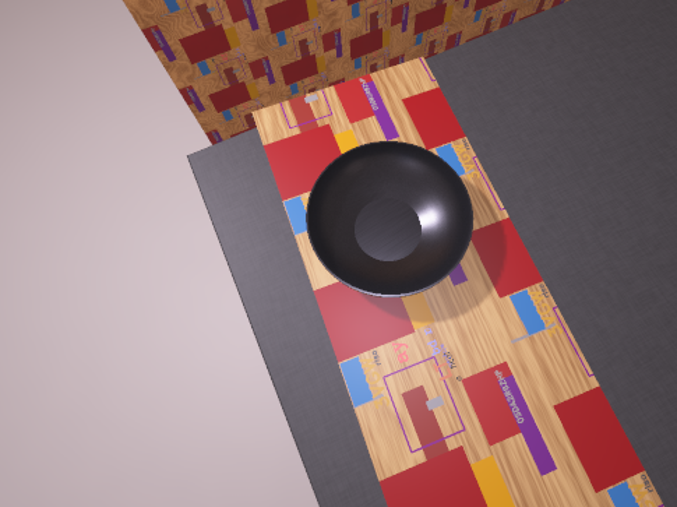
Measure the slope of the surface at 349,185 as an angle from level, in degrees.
35°
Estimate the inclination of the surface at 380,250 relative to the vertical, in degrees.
90°
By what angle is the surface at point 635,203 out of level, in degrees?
0°
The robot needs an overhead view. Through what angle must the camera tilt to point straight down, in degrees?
17°
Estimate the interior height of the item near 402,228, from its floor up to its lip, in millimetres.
47 millimetres
